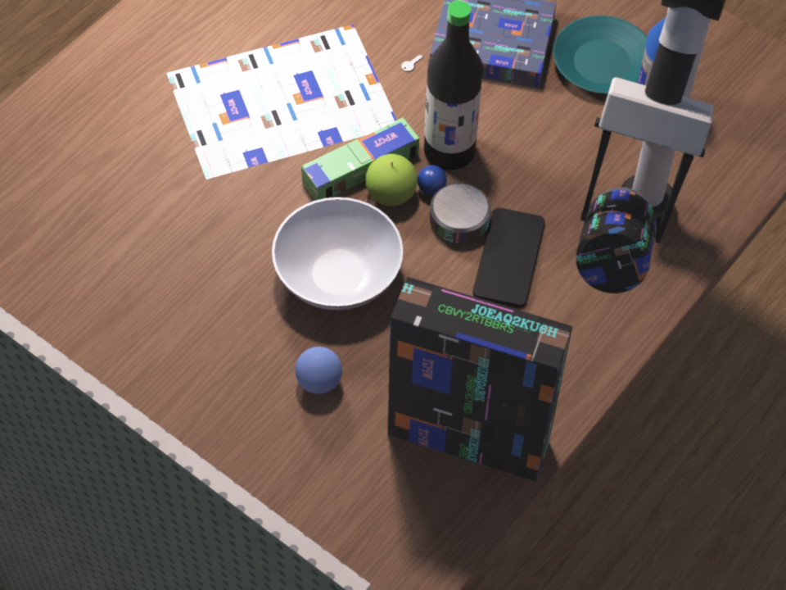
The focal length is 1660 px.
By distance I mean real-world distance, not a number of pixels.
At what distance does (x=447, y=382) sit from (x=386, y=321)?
280 mm

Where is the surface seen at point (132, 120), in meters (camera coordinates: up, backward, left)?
(0.259, -2.459, 0.386)

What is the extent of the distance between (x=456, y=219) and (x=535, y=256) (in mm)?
123

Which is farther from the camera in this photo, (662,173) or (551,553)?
(551,553)

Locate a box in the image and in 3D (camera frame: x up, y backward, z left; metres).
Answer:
(474, 377), at (-0.098, -1.984, -0.097)

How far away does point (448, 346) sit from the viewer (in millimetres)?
1946

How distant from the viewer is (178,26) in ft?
8.392

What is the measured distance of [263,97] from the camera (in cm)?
248.5

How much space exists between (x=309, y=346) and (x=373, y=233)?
0.190 meters

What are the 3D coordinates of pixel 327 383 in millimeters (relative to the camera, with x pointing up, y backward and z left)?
(-115, -2173, 86)

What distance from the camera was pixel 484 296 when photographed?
2.291 m

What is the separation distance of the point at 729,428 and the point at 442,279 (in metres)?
0.960

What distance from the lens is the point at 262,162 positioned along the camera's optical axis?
7.938 feet

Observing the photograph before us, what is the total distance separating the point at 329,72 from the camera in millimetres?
2513

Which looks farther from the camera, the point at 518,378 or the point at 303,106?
the point at 303,106

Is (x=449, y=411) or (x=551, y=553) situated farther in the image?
(x=551, y=553)

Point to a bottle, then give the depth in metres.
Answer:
[453,94], 2.273 metres

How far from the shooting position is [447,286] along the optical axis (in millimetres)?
2309

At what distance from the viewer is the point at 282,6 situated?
8.474ft
